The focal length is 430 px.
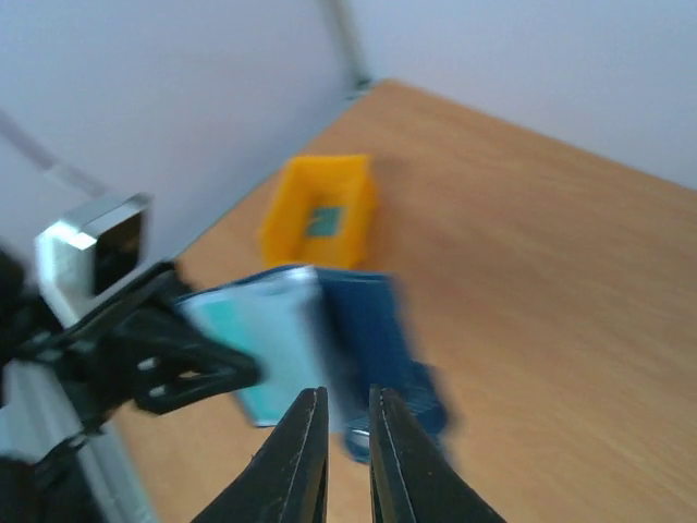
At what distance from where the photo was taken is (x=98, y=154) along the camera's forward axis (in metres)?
0.603

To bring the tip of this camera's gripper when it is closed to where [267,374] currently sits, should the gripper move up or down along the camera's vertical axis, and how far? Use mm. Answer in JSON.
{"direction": "down", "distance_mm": 29}

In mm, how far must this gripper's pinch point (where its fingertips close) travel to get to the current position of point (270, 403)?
159

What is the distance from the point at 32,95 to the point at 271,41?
351 mm

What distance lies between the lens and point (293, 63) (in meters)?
0.738

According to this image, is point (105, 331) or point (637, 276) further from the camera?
point (637, 276)

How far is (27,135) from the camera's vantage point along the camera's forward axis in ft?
1.758

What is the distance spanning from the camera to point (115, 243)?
226 millimetres

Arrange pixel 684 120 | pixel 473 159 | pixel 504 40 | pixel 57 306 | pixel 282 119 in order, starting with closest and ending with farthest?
pixel 57 306 < pixel 684 120 < pixel 504 40 < pixel 473 159 < pixel 282 119

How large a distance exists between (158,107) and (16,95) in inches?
6.67

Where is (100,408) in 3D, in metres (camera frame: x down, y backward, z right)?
(0.084, -0.238, -0.137)

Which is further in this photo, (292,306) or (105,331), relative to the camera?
(105,331)

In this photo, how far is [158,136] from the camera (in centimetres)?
64.7

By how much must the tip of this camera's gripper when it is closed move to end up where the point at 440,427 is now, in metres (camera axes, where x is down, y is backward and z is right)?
(0.033, -0.072, 0.037)

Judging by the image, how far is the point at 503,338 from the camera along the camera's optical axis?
0.472 metres

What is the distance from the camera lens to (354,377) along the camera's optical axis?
201 millimetres

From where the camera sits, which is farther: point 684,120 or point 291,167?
point 291,167

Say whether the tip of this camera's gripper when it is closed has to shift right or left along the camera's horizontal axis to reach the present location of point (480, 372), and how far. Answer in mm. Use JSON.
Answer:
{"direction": "right", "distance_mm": 145}

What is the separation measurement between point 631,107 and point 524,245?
7.73 inches

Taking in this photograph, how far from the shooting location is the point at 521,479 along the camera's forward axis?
0.396 m

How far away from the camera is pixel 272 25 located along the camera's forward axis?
2.228 ft

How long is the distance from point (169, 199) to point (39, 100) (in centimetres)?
22.6

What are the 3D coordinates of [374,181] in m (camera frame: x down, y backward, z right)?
(-0.118, -0.661, 0.044)

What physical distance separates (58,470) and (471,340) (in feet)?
1.717

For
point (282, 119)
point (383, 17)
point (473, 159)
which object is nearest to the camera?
point (473, 159)

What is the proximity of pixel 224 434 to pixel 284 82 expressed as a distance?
22.45 inches

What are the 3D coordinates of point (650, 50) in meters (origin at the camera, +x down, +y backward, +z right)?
(-0.212, -0.432, 0.311)
